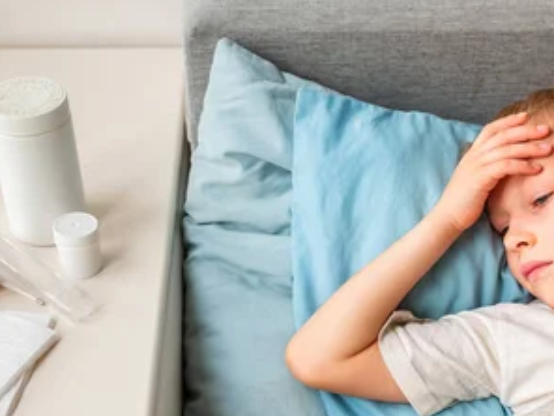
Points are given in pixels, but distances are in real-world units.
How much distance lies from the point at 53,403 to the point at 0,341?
0.34 ft

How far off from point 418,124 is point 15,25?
2.14 ft

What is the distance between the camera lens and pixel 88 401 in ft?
3.61

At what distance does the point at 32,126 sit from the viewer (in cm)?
120

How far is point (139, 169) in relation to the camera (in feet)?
4.67

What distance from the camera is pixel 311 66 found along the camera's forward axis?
1.45 meters

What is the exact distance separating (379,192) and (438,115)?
0.78 ft

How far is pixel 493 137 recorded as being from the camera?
3.97 ft

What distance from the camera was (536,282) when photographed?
1.20m

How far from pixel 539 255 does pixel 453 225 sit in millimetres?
103

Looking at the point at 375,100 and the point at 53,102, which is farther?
the point at 375,100

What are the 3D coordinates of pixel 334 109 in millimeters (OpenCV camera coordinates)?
(72, -123, 1353)

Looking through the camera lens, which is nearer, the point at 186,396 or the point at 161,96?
the point at 186,396

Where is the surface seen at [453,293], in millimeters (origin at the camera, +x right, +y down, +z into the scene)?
(211, 101, 1269)

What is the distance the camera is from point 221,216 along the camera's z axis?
1.38m

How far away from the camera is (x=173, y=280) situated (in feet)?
4.32

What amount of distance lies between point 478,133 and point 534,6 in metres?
0.19

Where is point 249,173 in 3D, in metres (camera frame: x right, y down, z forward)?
(-0.03, -0.04, 1.38)

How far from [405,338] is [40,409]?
394mm

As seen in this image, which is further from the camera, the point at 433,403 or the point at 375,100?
the point at 375,100

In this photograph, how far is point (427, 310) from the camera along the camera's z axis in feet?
4.16
